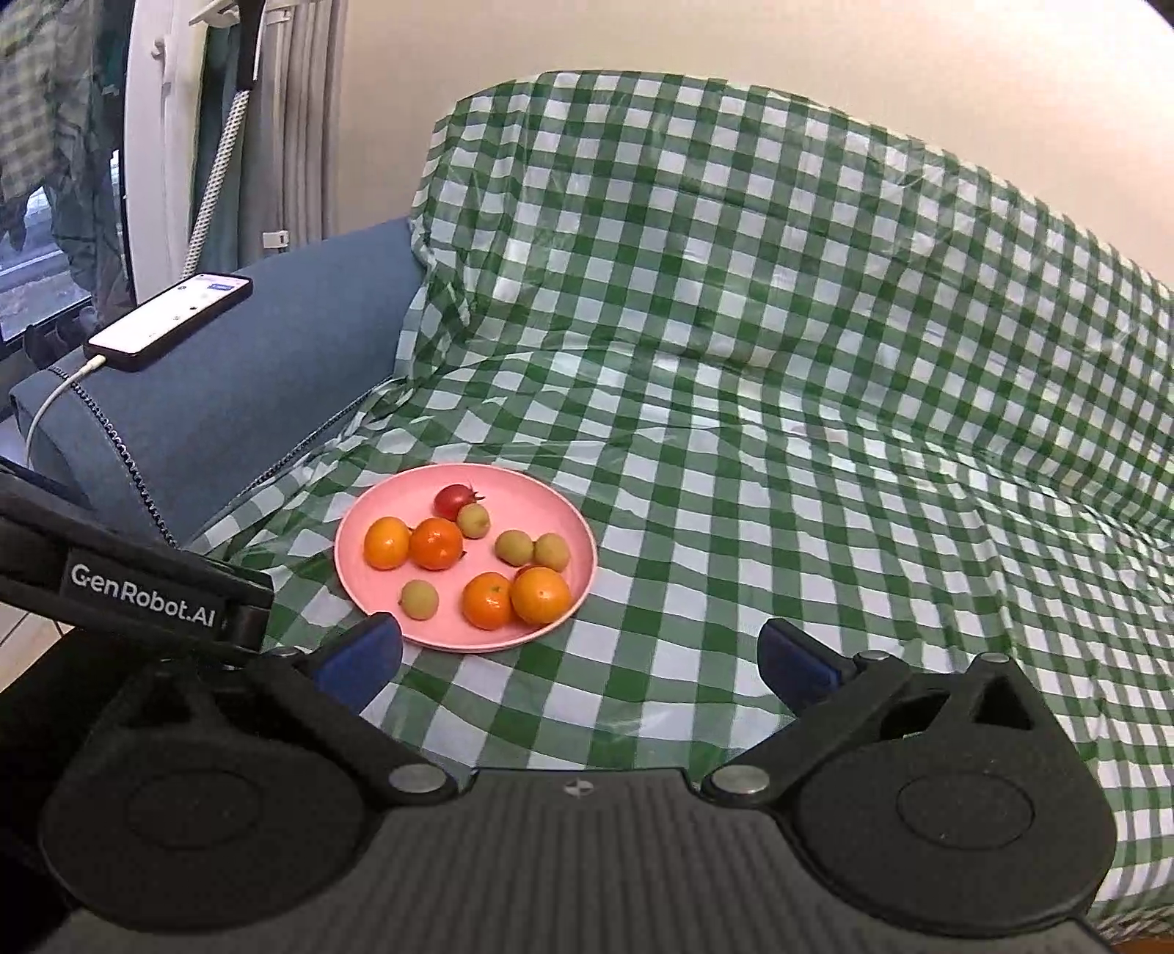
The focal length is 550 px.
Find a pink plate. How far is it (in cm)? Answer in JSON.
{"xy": [515, 501], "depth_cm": 48.2}
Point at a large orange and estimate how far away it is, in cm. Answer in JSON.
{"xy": [540, 594], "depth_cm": 35.9}
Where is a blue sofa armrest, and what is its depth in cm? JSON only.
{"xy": [161, 445], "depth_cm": 30.1}
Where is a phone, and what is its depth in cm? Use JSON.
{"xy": [161, 323], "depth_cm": 32.4}
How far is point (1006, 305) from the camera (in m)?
0.602
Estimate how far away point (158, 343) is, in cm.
30.9
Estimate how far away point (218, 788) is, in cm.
4.7
